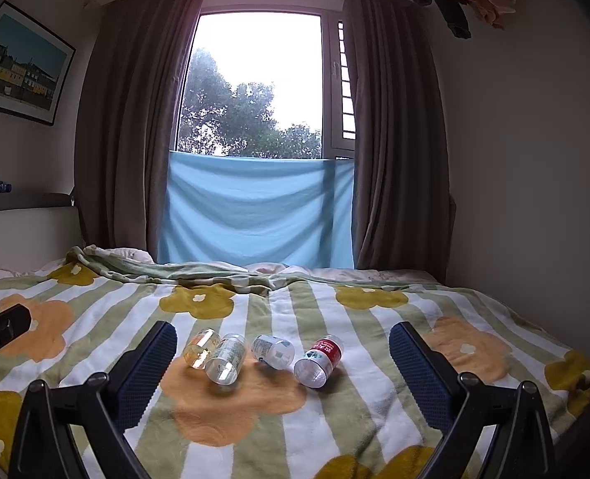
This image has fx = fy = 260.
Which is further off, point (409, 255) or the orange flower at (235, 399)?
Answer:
point (409, 255)
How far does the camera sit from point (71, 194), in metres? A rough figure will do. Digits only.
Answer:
1.03
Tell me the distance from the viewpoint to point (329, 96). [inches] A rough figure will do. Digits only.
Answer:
53
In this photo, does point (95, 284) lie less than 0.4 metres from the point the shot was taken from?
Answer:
No
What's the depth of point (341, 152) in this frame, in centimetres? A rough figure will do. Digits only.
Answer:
140
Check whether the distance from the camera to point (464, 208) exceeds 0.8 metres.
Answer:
Yes
